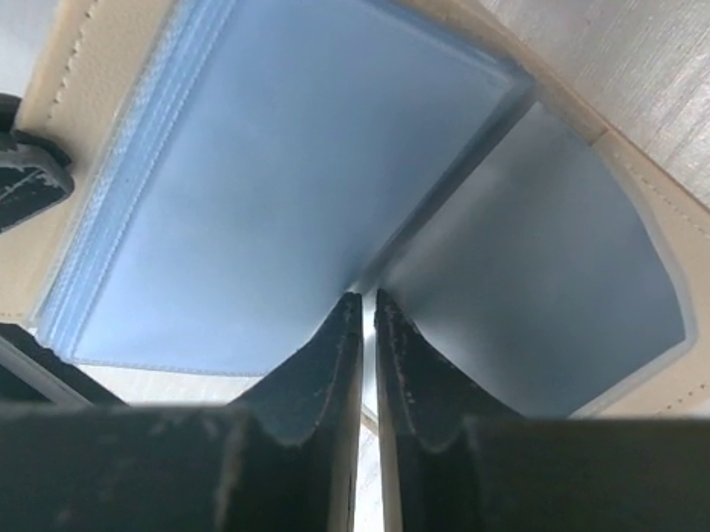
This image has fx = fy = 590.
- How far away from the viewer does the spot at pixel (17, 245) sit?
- 4.5 inches
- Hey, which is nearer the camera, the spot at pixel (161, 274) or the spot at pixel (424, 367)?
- the spot at pixel (424, 367)
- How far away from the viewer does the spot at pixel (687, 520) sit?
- 1.2 inches
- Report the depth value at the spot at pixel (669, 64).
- 4.7 inches
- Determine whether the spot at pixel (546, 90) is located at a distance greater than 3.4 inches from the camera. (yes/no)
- yes
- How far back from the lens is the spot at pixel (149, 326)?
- 5.0 inches
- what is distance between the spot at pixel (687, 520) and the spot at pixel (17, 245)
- 4.7 inches
